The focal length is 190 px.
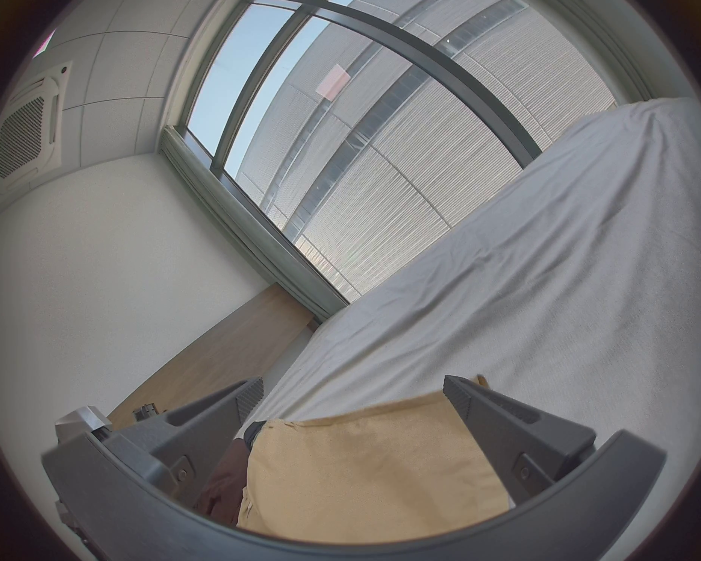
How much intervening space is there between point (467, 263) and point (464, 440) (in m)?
0.402

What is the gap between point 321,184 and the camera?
1134 millimetres

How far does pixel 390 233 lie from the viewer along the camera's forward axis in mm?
1113

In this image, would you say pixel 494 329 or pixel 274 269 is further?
pixel 274 269

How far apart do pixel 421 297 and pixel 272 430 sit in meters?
0.480

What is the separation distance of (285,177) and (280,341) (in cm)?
108.4

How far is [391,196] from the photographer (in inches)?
40.09

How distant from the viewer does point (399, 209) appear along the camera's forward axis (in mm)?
1038

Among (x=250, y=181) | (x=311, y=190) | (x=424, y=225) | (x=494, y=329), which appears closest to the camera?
(x=494, y=329)

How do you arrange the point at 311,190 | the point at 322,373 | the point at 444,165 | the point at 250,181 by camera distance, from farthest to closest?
the point at 250,181 > the point at 311,190 > the point at 444,165 > the point at 322,373

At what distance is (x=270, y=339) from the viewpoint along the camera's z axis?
113.1 cm

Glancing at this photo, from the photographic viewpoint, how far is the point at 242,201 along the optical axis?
51.96 inches

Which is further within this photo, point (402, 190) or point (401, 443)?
point (402, 190)

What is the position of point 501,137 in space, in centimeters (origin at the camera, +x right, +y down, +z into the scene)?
(72.0, -68.6, 64.8)

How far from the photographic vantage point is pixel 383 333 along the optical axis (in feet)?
1.610

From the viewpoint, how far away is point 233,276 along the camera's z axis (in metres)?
1.288

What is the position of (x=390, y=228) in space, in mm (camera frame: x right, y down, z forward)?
(233, -302, 1100)

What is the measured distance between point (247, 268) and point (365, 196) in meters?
1.024

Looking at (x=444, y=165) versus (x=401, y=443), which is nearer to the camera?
(x=401, y=443)

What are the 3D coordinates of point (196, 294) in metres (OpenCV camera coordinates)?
(-0.969, 0.091, 1.034)

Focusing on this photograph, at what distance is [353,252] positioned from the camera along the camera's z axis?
4.111 feet

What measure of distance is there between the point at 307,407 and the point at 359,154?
1.174 meters

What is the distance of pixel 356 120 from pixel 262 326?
4.387ft
